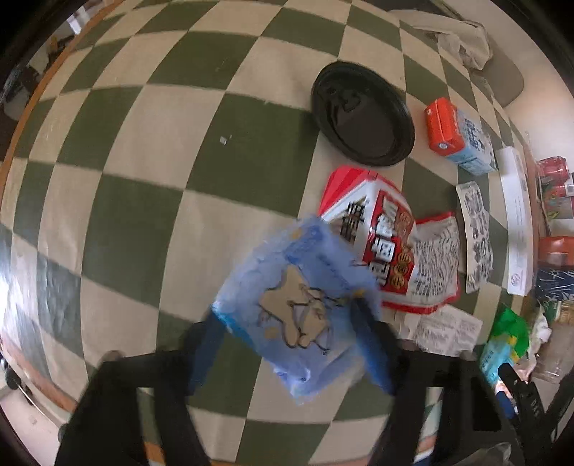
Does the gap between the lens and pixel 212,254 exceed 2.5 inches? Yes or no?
Yes

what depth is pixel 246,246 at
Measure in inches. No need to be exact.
That's 5 inches.

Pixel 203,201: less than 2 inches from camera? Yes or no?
No

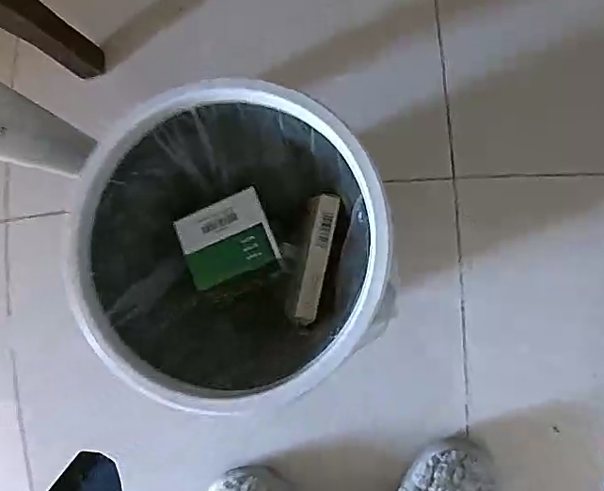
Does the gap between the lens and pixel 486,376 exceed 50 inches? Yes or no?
No

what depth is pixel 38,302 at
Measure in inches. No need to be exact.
That's 28 inches.

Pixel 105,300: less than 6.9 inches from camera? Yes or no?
No

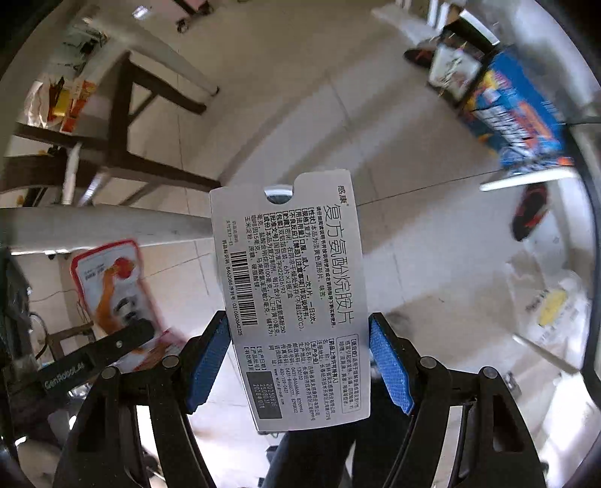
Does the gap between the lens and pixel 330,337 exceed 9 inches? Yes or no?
No

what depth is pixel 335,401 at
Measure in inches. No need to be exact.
That's 4 inches.

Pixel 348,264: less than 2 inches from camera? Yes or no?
No

